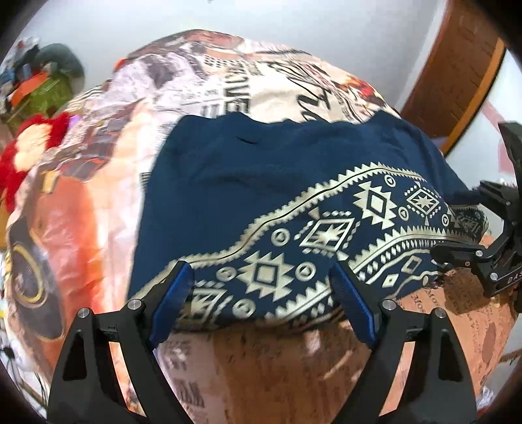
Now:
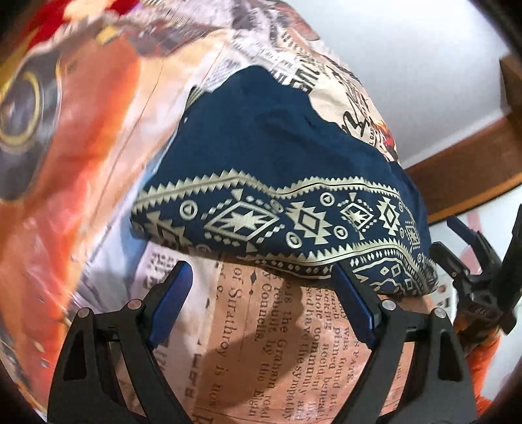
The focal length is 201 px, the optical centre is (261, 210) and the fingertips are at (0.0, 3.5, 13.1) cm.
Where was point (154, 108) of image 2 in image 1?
[118, 216]
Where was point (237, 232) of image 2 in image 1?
[193, 318]
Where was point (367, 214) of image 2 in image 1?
[344, 223]
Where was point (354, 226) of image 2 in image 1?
[327, 251]
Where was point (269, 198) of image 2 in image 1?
[217, 268]
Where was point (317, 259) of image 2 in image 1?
[281, 316]
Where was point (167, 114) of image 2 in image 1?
[132, 214]
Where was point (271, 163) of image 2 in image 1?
[215, 222]
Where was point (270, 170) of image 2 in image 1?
[217, 230]
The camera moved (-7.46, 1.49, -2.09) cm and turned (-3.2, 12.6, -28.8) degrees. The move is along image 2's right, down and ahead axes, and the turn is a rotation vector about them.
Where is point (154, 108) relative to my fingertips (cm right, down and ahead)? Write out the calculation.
Match in image 1: (118, 216)
Lens distortion: too large to triangulate
Depth by eye ≈ 17.7 cm
Right of the camera ≈ -11.7 cm
Down from the camera ≈ -11.2 cm
Offset = (right, down, depth) - fingertips = (-11.7, -11.2, 17.7) - (0.0, 3.5, 13.1) = (-11.7, -14.7, 4.6) cm
Would the fingertips close on that exact spot? no
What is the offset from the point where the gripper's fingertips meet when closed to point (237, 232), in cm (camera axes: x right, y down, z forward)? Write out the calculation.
Match in image 1: (193, 318)
Lens distortion: too large to triangulate
Depth by eye ≈ 12.2 cm
Right of the camera = (x - centre x) · depth / focal length = (237 - 261) · 12.2 / 201 = -1.5 cm
Down from the camera = (y - centre y) · depth / focal length = (232 - 210) · 12.2 / 201 = 1.3 cm
Offset = (right, down, depth) - fingertips = (-1.5, 1.3, 12.2) - (0.0, 3.5, 13.1) = (-1.5, -2.2, -0.9) cm
Would the fingertips close on that exact spot? no
